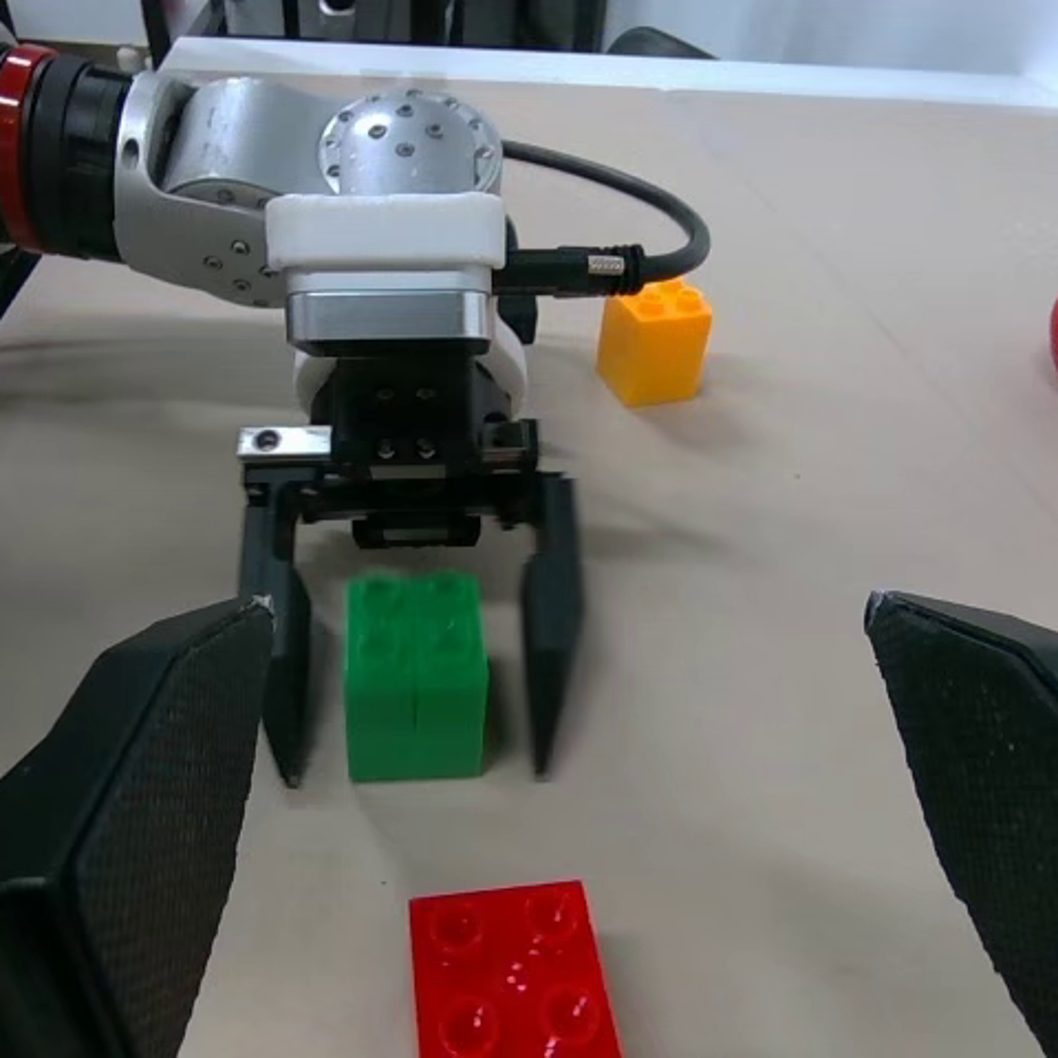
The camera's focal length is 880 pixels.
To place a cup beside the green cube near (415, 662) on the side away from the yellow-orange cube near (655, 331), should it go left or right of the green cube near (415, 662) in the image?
Left
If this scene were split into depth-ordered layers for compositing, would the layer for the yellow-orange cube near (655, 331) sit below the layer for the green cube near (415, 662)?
Yes
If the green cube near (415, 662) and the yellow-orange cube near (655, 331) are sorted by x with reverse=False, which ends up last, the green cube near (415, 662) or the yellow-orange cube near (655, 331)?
The yellow-orange cube
